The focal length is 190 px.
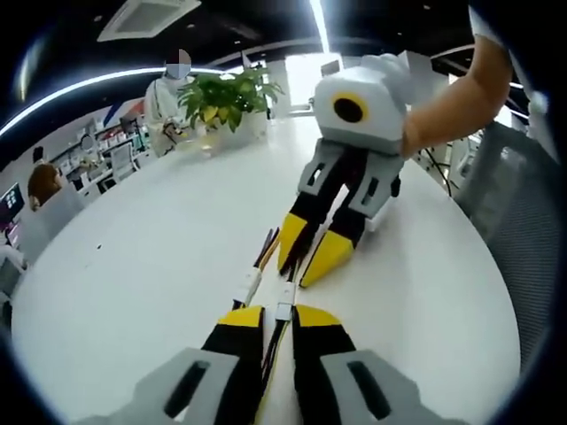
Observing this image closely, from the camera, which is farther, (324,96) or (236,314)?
(324,96)

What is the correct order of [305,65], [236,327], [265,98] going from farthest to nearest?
[305,65], [265,98], [236,327]

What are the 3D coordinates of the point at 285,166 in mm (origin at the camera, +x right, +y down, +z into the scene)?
(10, -113, 374)

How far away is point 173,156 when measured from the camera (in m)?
0.804

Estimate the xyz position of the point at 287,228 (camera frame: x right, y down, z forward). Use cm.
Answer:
(0.5, 0.7, 15.2)

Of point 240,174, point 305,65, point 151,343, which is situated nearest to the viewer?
point 151,343

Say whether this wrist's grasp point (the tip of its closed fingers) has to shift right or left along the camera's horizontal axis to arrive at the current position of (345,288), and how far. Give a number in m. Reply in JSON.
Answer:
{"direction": "right", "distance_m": 0.053}

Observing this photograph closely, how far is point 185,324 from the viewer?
116mm

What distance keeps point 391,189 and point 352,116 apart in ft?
0.209

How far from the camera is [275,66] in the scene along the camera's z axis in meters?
3.928

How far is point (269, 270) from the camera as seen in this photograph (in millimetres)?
158

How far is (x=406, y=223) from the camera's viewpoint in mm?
182

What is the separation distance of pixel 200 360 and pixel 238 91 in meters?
0.656

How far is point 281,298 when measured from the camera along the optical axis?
0.415 ft

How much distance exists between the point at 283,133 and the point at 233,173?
18.91 inches

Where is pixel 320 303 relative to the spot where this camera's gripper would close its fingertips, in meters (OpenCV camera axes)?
(0.031, 0.009, 0.000)

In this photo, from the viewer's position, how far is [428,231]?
0.541 feet

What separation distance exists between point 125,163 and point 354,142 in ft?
9.810

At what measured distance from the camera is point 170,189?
0.373 metres

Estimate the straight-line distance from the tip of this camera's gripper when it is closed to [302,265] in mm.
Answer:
42

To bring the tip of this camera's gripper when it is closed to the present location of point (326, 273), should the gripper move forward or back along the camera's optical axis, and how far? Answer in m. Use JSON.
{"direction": "forward", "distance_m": 0.023}

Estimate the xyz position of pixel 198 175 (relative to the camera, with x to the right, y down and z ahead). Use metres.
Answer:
(-0.200, -0.109, 0.412)

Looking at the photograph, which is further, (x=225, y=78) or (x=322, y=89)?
(x=225, y=78)

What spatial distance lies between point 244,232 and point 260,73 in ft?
1.946

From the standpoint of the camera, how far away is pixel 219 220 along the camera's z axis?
0.232 metres

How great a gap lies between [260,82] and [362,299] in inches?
26.80

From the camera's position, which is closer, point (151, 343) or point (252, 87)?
point (151, 343)
